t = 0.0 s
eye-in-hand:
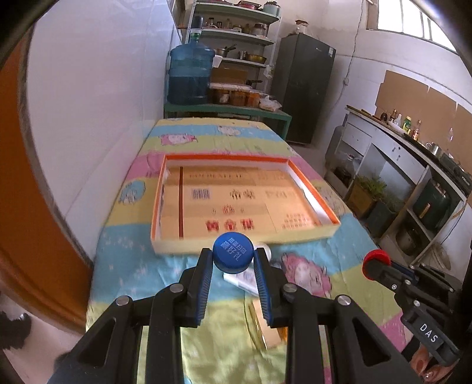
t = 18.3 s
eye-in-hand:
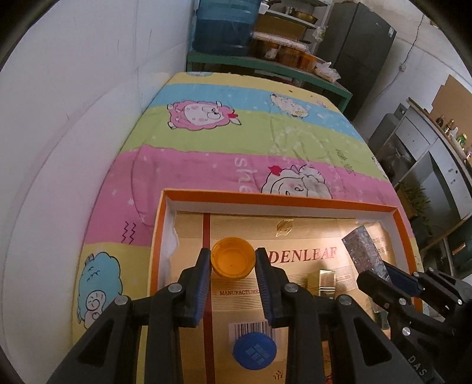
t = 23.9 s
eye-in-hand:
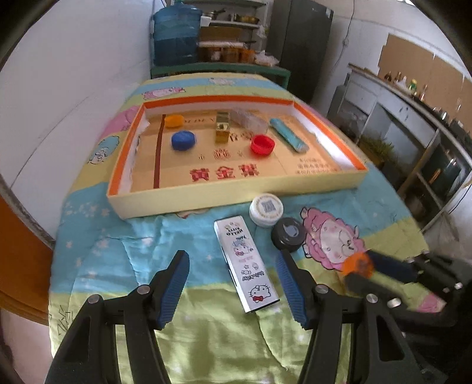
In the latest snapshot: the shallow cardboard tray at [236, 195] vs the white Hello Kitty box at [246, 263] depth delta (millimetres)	33
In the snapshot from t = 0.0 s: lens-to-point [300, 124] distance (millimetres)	2053
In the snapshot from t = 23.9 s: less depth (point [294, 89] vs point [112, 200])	point [112, 200]
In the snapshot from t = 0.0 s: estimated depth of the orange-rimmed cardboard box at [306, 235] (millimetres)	267
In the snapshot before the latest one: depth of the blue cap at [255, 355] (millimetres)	92
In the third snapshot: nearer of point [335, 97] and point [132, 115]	point [132, 115]
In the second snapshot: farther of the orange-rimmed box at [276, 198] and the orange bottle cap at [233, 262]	orange-rimmed box
